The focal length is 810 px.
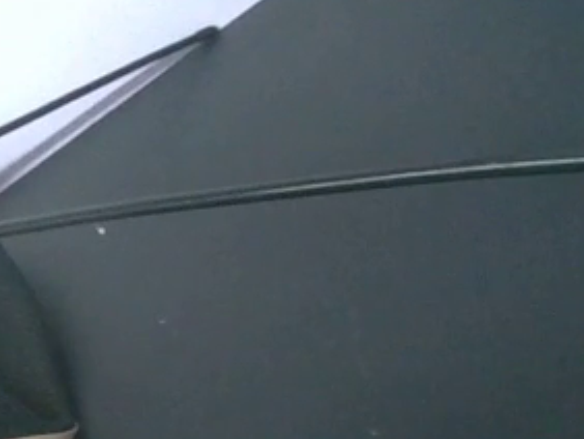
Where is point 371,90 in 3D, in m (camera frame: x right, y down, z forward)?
(0.040, -0.065, 0.423)

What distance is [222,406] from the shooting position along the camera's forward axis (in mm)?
315

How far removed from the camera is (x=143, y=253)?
0.422 metres

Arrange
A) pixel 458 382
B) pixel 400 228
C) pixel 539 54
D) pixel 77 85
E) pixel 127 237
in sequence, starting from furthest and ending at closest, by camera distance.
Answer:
pixel 77 85 > pixel 127 237 > pixel 539 54 > pixel 400 228 > pixel 458 382

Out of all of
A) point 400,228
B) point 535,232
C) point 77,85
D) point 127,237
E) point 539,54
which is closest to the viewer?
point 535,232

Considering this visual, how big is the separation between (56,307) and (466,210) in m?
0.226

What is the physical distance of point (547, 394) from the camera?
251 mm

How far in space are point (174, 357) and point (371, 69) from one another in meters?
0.187

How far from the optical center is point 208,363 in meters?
0.337

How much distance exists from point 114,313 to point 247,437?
0.127 m

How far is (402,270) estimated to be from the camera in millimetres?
320

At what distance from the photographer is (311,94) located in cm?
45.1

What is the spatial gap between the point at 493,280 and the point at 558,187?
0.152 ft

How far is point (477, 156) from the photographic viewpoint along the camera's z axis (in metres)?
0.346

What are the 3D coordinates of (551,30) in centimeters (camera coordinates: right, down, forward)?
(11.6, -8.5, 38.1)

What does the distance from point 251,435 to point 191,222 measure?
0.152m

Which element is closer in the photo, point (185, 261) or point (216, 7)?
point (185, 261)

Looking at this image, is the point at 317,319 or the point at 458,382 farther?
the point at 317,319

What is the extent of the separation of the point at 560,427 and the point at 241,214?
7.96 inches

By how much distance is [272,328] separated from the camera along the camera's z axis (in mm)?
332

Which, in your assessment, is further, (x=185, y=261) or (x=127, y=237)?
(x=127, y=237)

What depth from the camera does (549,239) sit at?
294mm

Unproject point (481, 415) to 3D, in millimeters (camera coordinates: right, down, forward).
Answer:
(59, 62, 256)
